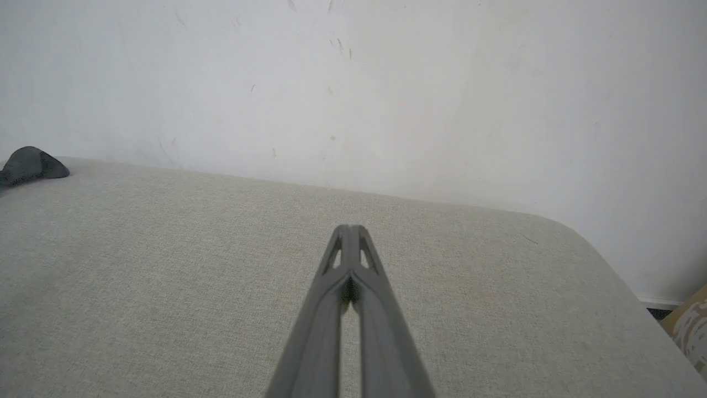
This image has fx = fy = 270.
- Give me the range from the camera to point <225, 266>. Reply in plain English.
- Looking through the camera, point <225, 266> is about 27.9 cm away.
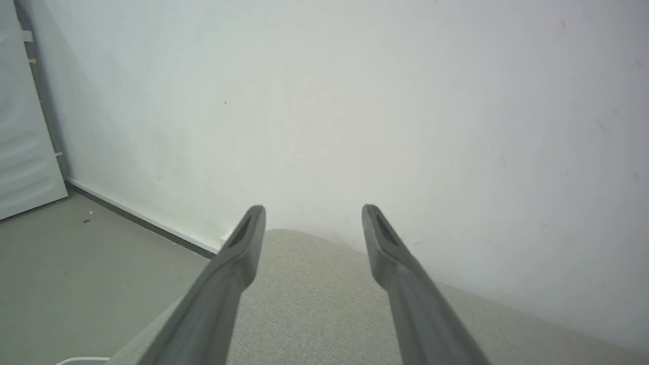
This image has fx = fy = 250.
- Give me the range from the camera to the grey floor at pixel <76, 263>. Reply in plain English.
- Looking through the camera, the grey floor at pixel <76, 263> is about 80.3 cm away.
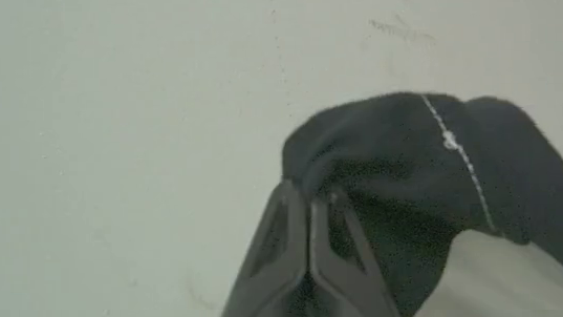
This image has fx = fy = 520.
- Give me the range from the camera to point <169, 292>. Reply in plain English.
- Looking through the camera, point <169, 292> is about 21.3 cm away.
